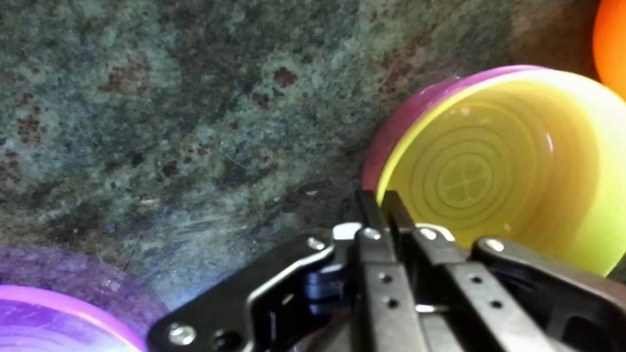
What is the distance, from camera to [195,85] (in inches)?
7.60

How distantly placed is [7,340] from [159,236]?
0.352ft

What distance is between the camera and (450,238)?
0.130 m

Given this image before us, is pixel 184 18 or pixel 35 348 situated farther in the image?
pixel 35 348

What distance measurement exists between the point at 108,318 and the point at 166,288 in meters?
0.032

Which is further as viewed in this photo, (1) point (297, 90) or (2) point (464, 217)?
(2) point (464, 217)

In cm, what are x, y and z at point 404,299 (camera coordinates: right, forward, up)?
(2.0, 9.1, -2.8)

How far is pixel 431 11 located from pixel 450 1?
0.39 inches

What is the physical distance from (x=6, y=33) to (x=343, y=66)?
152 mm

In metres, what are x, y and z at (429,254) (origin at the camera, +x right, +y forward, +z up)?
(0.033, 0.117, -0.023)

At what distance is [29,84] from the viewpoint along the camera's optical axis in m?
0.182

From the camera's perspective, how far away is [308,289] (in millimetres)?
119

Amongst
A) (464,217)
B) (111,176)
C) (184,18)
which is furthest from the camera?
(464,217)

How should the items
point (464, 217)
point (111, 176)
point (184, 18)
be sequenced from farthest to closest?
point (464, 217)
point (111, 176)
point (184, 18)

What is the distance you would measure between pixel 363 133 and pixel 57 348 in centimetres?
21.4

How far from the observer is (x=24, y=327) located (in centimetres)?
22.2

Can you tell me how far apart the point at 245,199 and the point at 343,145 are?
0.061 m

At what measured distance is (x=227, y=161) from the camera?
20.9 cm

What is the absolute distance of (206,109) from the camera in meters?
0.198

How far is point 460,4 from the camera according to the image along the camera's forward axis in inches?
7.84

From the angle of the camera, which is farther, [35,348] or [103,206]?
[35,348]

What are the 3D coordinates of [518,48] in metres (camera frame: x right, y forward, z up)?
(0.106, 0.212, 0.066)

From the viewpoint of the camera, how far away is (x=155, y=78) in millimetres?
189
